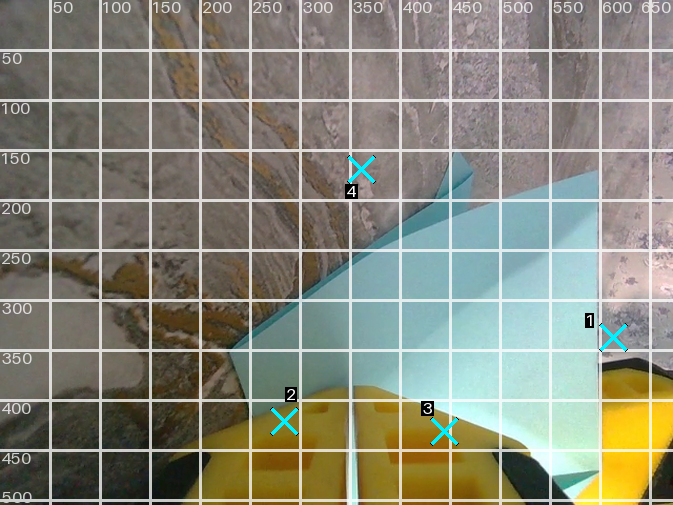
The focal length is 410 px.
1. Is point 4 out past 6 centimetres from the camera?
Yes
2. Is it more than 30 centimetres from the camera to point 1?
Yes
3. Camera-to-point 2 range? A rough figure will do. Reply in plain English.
Measured from the camera, point 2 is 7 centimetres away.
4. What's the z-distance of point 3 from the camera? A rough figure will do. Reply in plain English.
The z-distance from the camera to point 3 is 7 centimetres.
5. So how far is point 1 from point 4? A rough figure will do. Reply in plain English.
Straight-line distance, point 1 to point 4: 68 centimetres.
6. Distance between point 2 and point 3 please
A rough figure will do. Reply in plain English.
Point 2 and point 3 are 3 centimetres apart.
